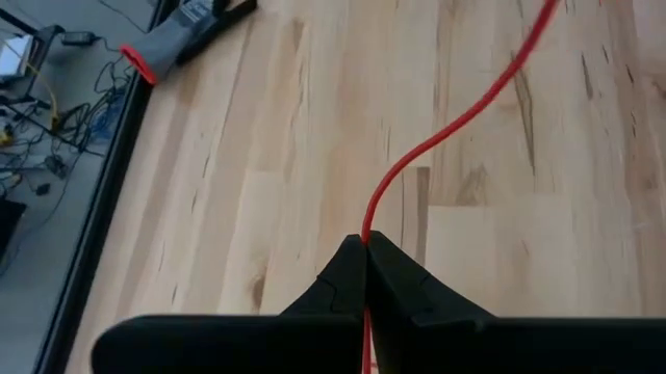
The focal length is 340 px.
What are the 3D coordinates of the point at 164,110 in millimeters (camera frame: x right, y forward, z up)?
(-213, 418, 100)

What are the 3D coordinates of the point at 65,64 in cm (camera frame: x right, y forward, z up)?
(-189.6, 233.4, 88.0)

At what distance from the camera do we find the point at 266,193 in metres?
0.317

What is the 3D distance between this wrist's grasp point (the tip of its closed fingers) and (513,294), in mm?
156

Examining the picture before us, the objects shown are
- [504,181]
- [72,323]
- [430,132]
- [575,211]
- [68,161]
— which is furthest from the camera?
[68,161]

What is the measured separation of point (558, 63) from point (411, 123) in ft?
0.370

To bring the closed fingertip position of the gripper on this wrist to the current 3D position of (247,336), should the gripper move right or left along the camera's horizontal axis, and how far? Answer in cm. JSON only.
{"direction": "left", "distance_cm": 1.9}

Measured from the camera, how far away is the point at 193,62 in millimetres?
424

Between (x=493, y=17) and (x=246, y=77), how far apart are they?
9.93 inches

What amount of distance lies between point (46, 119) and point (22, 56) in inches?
16.54

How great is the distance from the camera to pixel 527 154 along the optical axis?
236mm

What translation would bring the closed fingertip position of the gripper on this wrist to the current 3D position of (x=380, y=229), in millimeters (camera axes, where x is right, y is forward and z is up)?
(25, 154, -11)

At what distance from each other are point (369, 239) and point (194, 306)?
0.272 m

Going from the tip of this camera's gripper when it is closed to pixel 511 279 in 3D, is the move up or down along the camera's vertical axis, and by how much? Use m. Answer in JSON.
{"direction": "down", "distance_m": 0.039}

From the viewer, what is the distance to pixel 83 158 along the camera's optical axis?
1.901 metres

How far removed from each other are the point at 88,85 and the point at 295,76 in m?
2.415

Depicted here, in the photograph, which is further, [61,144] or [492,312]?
[61,144]

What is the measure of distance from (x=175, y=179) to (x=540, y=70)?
0.362m

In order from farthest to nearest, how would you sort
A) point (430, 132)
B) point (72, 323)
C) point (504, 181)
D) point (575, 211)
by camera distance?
point (72, 323), point (430, 132), point (504, 181), point (575, 211)

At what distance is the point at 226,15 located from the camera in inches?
16.06

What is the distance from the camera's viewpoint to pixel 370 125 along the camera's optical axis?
0.962 feet

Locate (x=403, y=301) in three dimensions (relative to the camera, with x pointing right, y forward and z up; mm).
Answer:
(13, 65, -21)

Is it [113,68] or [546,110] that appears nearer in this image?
[546,110]

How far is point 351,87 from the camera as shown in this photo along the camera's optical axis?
12.36 inches

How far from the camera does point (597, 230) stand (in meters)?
0.207

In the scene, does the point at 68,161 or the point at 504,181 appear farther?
the point at 68,161

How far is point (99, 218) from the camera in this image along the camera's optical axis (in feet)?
1.268
